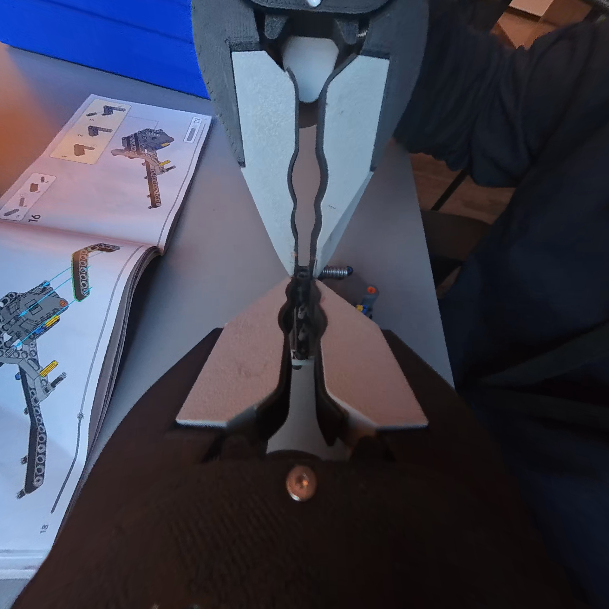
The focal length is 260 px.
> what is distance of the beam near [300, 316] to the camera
approx. 145mm
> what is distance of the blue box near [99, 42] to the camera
approx. 273mm
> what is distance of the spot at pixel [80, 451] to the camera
approx. 140mm
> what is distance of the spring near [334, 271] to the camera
approx. 161mm
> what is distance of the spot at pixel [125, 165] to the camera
approx. 241mm
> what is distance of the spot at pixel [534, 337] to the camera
approx. 204mm
